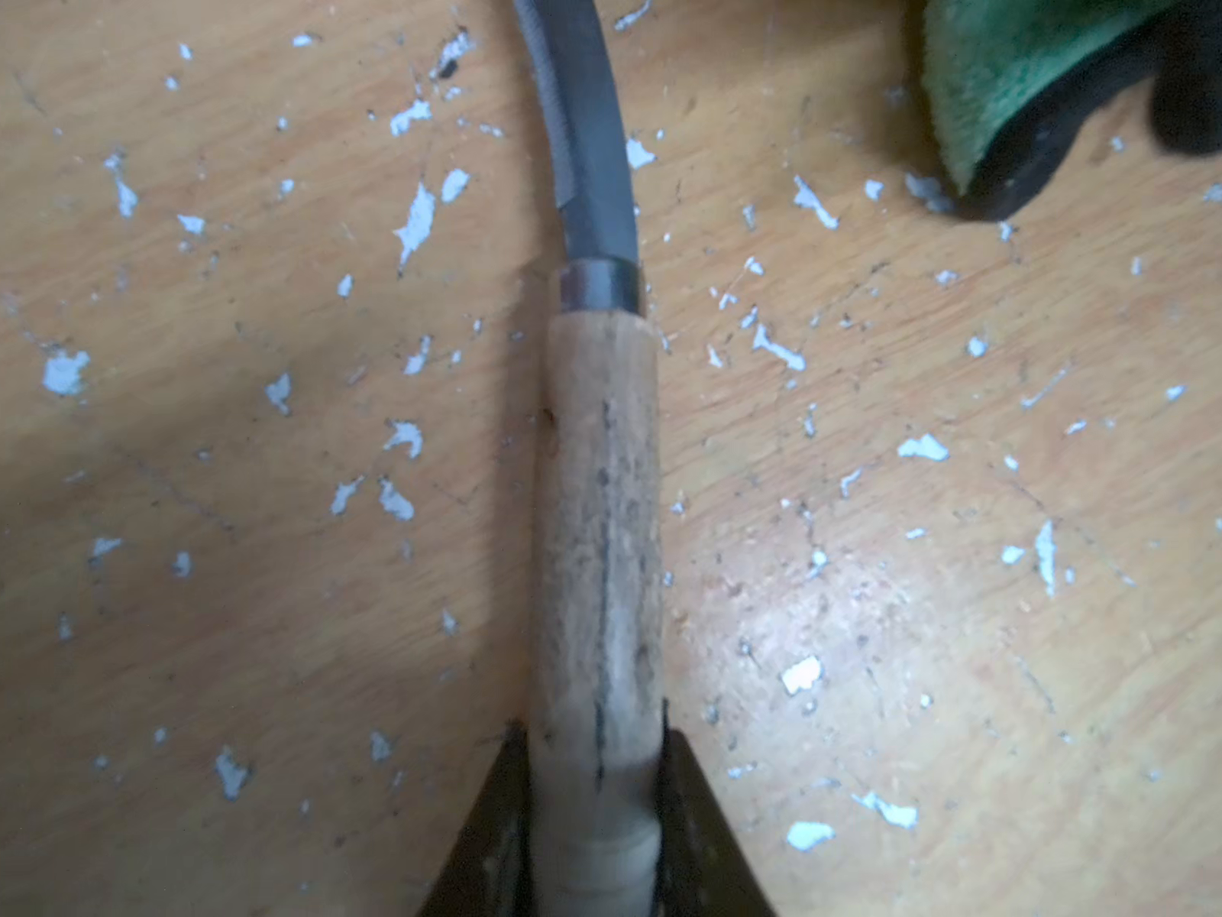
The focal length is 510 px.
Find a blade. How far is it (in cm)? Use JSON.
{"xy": [575, 93], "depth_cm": 9.2}
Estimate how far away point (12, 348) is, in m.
0.099
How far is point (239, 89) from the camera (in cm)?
10.1
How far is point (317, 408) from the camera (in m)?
0.100
